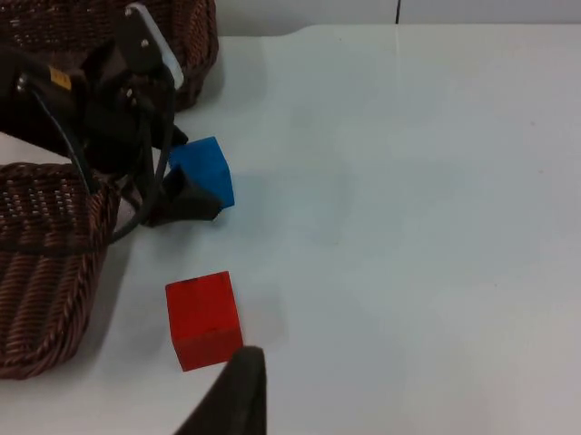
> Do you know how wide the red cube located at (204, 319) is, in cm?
4.8
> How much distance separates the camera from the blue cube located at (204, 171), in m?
0.484
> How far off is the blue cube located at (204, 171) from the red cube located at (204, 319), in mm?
149
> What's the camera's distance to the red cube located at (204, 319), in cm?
39.0
